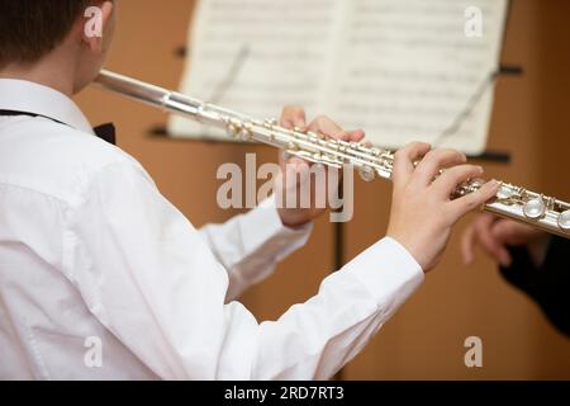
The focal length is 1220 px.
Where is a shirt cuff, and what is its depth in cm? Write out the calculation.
Position in the image: (386, 273)
Opposite edges: (365, 251), (409, 296)
Span in pixels = √((409 - 365)² + (296 - 251)²) = 63 px
Actual span ≈ 7.0 cm
Distance from the camera = focal length · actual span / span in pixels = 1220 · 7.0 / 63 = 135.6 cm
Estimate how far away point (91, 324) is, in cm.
138.7
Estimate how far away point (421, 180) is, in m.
1.394
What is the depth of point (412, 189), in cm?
139.2
